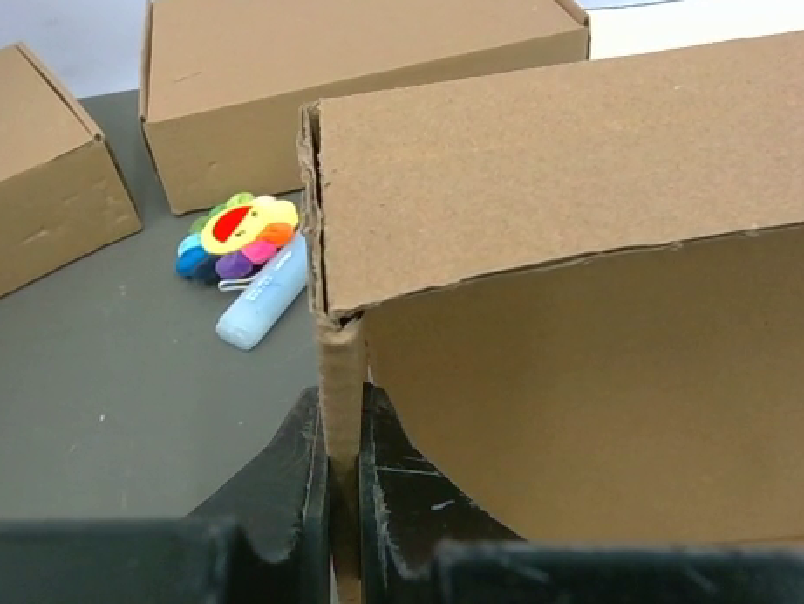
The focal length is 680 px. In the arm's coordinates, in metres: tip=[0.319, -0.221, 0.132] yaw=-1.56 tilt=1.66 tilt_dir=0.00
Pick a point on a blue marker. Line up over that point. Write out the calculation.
Blue marker: pixel (269, 295)
Going straight down, the gripper lands at: (346, 403)
Offset right in the picture ≈ -0.051 m
Offset up in the picture ≈ 0.153 m
Picture right, in the arm's axes = (cos(yaw), sin(yaw)) = (cos(-1.56), sin(-1.56)) = (0.011, -1.000)
Picture up, in the arm's axes = (-sin(yaw), cos(yaw)) = (1.000, 0.011)
Move = offset right × picture right + offset up × picture up = -0.051 × (0.011, -1.000) + 0.153 × (1.000, 0.011) = (0.152, 0.053) m
Goal = tip + move = (0.319, -0.221) + (0.152, 0.053) = (0.471, -0.168) m
Length of the move = √(0.152² + 0.053²) = 0.161 m
Lined up before moving (within 0.02 m)? 0.161 ≥ 0.02, so no
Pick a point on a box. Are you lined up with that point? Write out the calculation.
Box: pixel (238, 53)
Going straight down, the gripper lands at: (346, 403)
Offset right in the picture ≈ -0.075 m
Offset up in the picture ≈ 0.317 m
Picture right, in the arm's axes = (cos(yaw), sin(yaw)) = (cos(-1.56), sin(-1.56)) = (0.011, -1.000)
Picture up, in the arm's axes = (-sin(yaw), cos(yaw)) = (1.000, 0.011)
Move = offset right × picture right + offset up × picture up = -0.075 × (0.011, -1.000) + 0.317 × (1.000, 0.011) = (0.316, 0.078) m
Goal = tip + move = (0.319, -0.221) + (0.316, 0.078) = (0.635, -0.143) m
Length of the move = √(0.316² + 0.078²) = 0.325 m
Lined up (within 0.02 m)? 0.325 ≥ 0.02, so no
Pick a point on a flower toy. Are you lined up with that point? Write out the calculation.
Flower toy: pixel (231, 243)
Going straight down, the gripper lands at: (346, 403)
Offset right in the picture ≈ -0.074 m
Offset up in the picture ≈ 0.191 m
Picture right, in the arm's axes = (cos(yaw), sin(yaw)) = (cos(-1.56), sin(-1.56)) = (0.011, -1.000)
Picture up, in the arm's axes = (-sin(yaw), cos(yaw)) = (1.000, 0.011)
Move = offset right × picture right + offset up × picture up = -0.074 × (0.011, -1.000) + 0.191 × (1.000, 0.011) = (0.190, 0.076) m
Goal = tip + move = (0.319, -0.221) + (0.190, 0.076) = (0.509, -0.145) m
Length of the move = √(0.190² + 0.076²) = 0.205 m
Lined up (within 0.02 m)? 0.205 ≥ 0.02, so no
